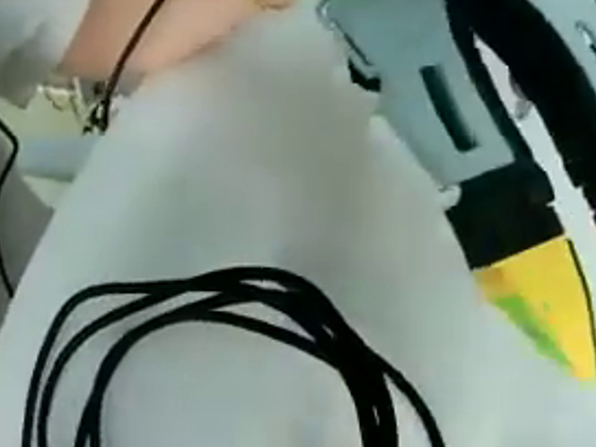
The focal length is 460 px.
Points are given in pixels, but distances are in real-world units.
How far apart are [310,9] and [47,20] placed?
19.0 centimetres

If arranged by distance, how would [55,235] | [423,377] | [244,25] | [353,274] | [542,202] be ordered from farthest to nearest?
[244,25], [55,235], [353,274], [423,377], [542,202]

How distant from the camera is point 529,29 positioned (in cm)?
12.5

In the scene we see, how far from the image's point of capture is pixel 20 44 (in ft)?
0.850

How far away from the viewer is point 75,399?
0.178m

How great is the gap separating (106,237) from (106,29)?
148 mm

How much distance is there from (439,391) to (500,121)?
0.107 metres

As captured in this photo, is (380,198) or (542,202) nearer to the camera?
(542,202)

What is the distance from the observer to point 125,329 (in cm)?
19.4

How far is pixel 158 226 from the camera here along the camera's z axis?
22.2 centimetres

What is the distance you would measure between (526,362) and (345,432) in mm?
79

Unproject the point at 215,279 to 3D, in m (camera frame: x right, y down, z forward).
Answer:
(-0.035, 0.023, 0.193)

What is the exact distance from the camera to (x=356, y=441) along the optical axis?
6.26 inches

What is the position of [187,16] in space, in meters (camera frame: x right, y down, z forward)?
(-0.074, -0.127, 0.264)

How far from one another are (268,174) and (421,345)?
112 mm

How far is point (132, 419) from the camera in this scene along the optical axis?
17.2 centimetres

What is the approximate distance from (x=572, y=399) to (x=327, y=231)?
131mm

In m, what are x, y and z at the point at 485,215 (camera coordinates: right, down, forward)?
(0.048, -0.002, 0.112)

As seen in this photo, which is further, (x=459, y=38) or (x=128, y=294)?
(x=128, y=294)

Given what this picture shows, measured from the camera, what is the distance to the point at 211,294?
0.644 feet

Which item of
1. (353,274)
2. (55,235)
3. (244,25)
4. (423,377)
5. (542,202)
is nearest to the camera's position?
(542,202)

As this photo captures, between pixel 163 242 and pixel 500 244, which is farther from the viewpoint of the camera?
pixel 163 242

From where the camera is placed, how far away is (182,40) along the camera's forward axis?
0.904 feet
